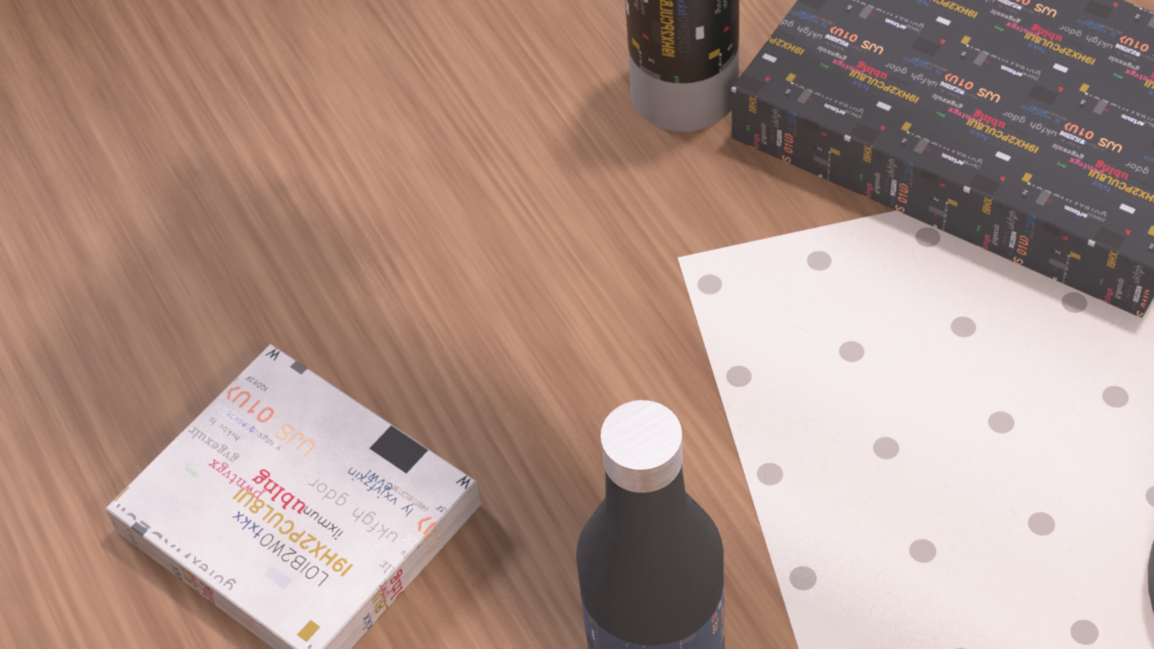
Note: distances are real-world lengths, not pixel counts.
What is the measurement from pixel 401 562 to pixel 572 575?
0.08 metres

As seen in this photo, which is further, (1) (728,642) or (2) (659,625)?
(1) (728,642)

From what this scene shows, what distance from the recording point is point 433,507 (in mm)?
1019

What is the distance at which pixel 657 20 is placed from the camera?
3.616 feet

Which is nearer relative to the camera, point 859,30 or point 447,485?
point 447,485

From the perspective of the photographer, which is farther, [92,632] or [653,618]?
[92,632]

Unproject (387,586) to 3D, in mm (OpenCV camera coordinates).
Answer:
(-89, 123, 1005)

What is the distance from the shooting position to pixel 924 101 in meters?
1.11

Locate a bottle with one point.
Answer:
(649, 543)

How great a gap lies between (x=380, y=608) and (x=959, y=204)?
0.36m

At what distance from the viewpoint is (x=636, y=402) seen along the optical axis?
31.56 inches

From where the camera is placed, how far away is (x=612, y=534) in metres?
0.84

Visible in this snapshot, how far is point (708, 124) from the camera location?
3.841 feet

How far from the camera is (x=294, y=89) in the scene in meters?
1.21

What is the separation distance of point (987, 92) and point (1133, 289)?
0.13 m

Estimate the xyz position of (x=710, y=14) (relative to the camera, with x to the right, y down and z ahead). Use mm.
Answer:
(69, -159, 1099)

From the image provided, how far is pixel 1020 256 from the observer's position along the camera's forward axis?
3.607 ft

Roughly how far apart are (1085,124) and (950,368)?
148 millimetres
